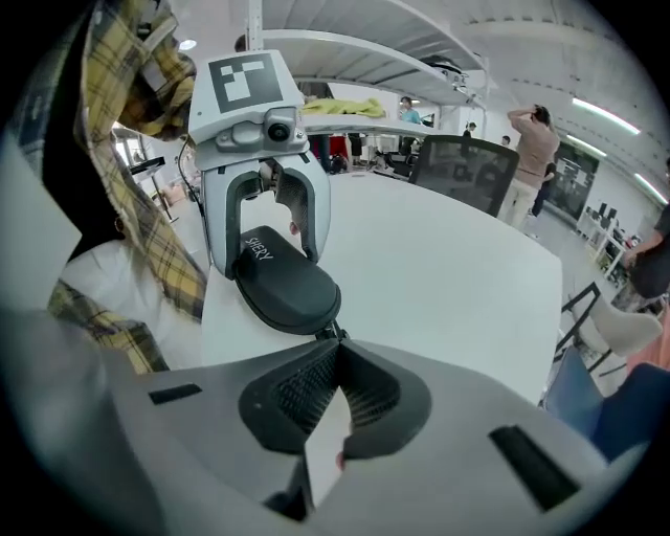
Prompt: Is it the point at (431, 153) or the point at (337, 202) that's farther from the camera? Answer in a sentence.
Response: Of the pair the point at (431, 153) and the point at (337, 202), the one farther out is the point at (431, 153).

Prompt: Is it the point at (359, 213) or the point at (289, 149) that's farther from the camera? Answer in a sentence.
Response: Of the pair the point at (359, 213) and the point at (289, 149), the one farther out is the point at (359, 213).

Prompt: Is it the case at (285, 292) or the point at (351, 331) that's farther from the camera? Answer in a sentence.
Response: Of the pair the case at (285, 292) and the point at (351, 331), the one farther out is the point at (351, 331).

Prompt: Is it the point at (342, 120) or the point at (251, 286) that's farther from the camera? Answer in a sentence.
Response: Of the pair the point at (342, 120) and the point at (251, 286), the one farther out is the point at (342, 120).

